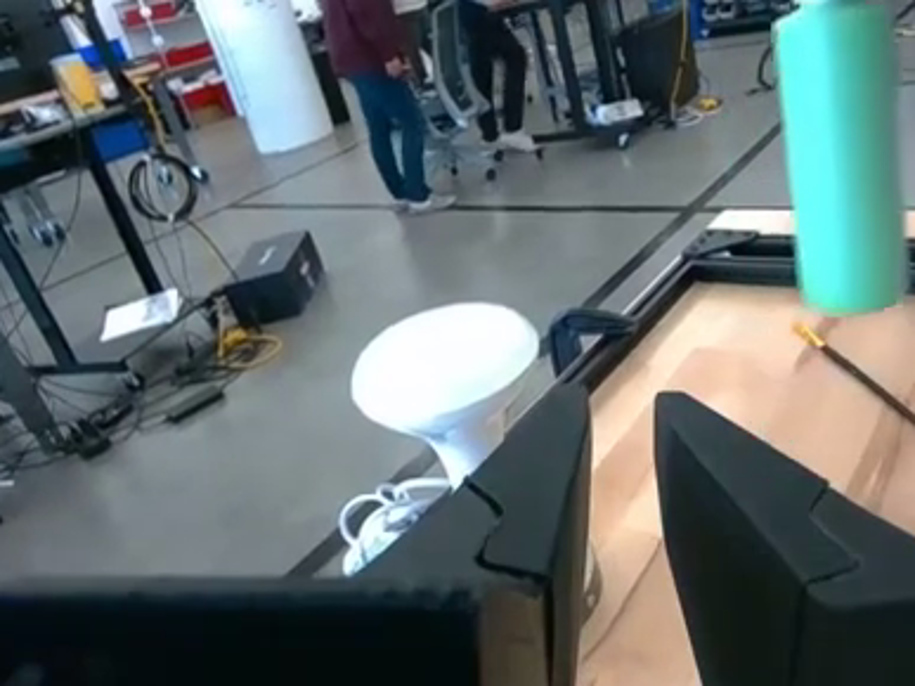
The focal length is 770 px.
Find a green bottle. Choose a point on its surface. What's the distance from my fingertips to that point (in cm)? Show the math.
Where the fingertips would meet: at (621, 420), depth ≈ 11.0 cm
Green bottle: at (835, 39), depth ≈ 30.9 cm
Forward = object depth − fingertip depth = 30.9 − 11.0 = 19.9 cm
Right of the fingertips ≈ 10.5 cm
Down from the fingertips ≈ -11.9 cm
Total distance = √(forward² + right² + down²) = √(19.9² + 10.5² + (-11.9)²) = 25.5 cm
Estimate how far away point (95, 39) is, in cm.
280.0
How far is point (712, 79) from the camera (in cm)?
508.9
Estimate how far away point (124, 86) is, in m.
2.804
